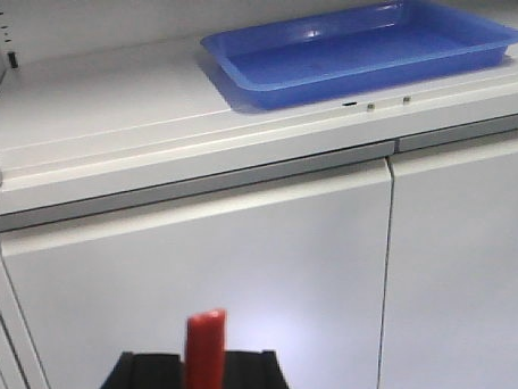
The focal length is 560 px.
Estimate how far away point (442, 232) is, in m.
0.65
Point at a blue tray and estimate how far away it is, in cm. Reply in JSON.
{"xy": [347, 51], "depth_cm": 73.1}
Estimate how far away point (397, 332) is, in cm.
72.0
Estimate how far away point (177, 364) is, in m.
0.11
